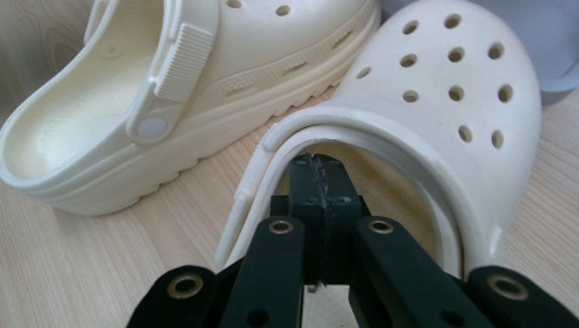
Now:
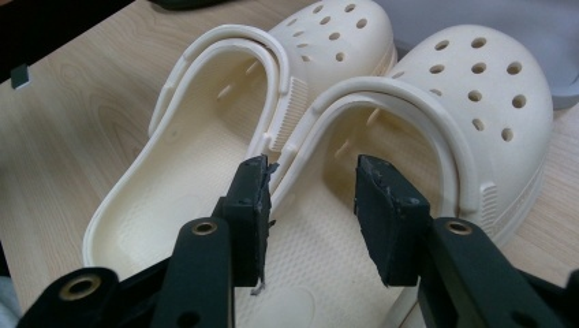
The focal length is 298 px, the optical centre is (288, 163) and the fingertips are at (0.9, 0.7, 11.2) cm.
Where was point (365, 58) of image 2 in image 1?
[317, 19]
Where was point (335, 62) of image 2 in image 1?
[273, 15]
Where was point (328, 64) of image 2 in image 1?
[262, 17]
